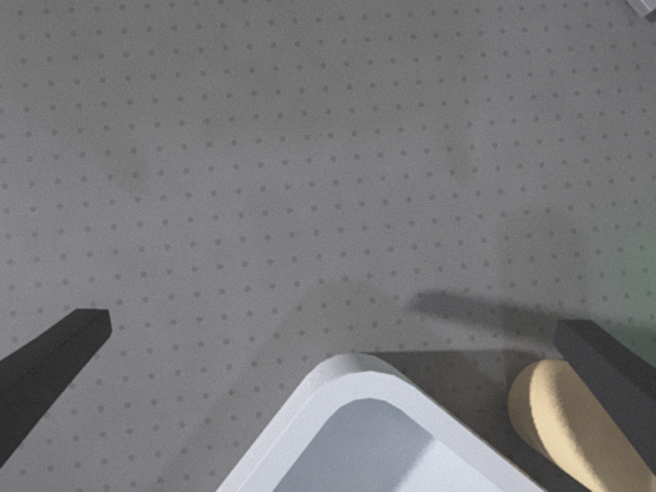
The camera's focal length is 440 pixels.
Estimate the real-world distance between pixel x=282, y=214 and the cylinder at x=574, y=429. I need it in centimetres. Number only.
10.5
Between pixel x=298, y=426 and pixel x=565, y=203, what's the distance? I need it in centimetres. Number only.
11.9
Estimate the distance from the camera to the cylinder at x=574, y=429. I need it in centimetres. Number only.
11.5
